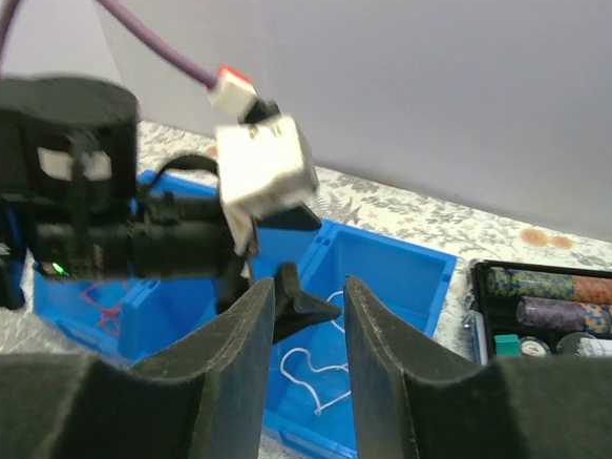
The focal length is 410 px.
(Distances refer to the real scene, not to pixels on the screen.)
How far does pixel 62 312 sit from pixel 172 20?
531 mm

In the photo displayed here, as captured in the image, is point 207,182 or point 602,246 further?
point 207,182

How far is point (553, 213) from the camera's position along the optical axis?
640 millimetres

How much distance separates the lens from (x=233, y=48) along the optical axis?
717 millimetres

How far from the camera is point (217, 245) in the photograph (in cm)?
26.6

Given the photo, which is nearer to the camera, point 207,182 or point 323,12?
point 323,12

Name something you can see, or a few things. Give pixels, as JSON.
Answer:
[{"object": "thin red cord", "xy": [107, 316]}]

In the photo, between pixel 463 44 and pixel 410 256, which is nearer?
pixel 410 256

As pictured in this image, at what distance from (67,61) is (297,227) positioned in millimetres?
703

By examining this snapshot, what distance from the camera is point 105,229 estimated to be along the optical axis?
0.783ft

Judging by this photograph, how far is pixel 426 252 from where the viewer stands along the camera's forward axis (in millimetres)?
473

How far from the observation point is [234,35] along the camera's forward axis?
27.43 inches

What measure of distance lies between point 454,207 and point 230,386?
0.682 metres

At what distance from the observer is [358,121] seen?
694 millimetres

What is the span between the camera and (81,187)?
213mm

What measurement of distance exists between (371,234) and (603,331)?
0.295m

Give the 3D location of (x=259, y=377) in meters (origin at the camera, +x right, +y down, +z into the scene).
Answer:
(-0.011, 0.036, 0.101)

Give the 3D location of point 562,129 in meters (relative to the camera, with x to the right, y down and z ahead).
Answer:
(0.351, -0.137, 0.556)
